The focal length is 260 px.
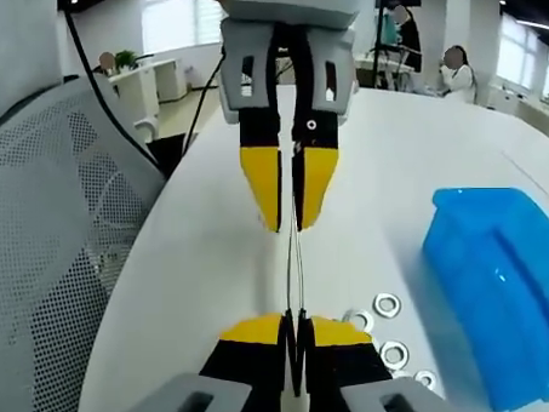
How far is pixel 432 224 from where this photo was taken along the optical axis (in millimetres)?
167

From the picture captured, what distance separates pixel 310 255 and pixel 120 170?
8.22 inches

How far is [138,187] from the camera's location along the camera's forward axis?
25.4 cm

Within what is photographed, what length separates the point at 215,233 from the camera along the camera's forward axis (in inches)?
8.30

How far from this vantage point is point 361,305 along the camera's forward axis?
0.15 meters

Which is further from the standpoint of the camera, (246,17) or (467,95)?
(467,95)

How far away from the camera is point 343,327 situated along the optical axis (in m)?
0.10

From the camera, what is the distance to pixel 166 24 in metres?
3.32

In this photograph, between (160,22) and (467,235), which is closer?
(467,235)

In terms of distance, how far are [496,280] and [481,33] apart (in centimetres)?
455.6

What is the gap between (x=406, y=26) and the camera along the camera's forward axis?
1.61 meters

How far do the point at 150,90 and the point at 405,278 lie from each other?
3660 mm

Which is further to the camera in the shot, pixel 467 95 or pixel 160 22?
pixel 160 22

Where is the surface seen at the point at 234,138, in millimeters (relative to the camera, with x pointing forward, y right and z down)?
(374, -61, -100)

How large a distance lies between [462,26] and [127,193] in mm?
4474

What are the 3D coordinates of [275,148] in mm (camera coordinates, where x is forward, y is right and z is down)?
(133, 0, -30)

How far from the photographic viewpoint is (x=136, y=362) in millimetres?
118
